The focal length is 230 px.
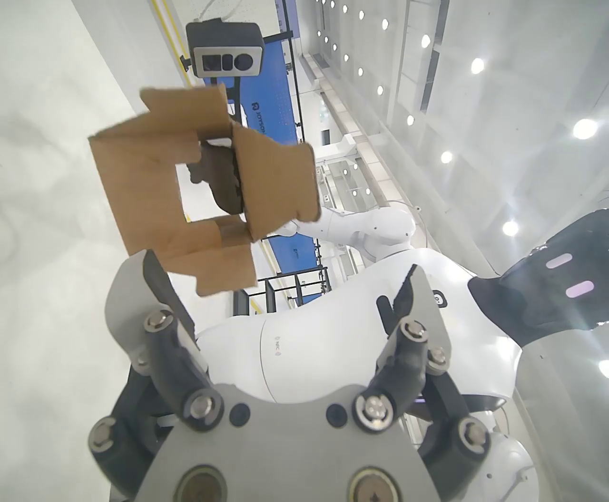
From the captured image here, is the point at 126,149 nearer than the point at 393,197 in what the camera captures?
Yes

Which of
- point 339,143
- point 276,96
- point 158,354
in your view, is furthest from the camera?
point 339,143

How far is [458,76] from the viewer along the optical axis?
11.301ft

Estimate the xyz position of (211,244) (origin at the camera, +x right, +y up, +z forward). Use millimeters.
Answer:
(-54, 8, 154)

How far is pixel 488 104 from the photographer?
3.188 meters

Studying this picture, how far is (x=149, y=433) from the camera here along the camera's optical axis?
0.211 ft

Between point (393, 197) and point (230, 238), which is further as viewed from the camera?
point (393, 197)

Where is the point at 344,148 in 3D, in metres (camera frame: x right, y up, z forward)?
(1.429, 2.876, 6.045)

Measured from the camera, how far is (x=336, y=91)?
6.394 meters

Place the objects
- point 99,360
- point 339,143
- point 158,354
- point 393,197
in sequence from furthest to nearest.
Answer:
1. point 339,143
2. point 393,197
3. point 99,360
4. point 158,354

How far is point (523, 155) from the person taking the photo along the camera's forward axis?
2982 mm

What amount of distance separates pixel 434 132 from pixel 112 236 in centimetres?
543.9

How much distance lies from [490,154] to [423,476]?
489.0cm

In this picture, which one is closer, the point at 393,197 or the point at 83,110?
the point at 83,110

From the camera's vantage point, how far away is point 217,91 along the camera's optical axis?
0.103m

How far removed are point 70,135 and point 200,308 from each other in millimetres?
1593

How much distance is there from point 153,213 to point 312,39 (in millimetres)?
8373

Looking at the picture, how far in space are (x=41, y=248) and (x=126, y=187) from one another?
0.259 metres

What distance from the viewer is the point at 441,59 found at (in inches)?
141.89

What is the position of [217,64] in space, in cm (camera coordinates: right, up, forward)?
(-6.7, 17.4, 19.9)

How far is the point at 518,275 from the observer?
0.379m

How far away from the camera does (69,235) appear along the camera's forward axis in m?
0.308

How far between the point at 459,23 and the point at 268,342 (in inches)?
208.45
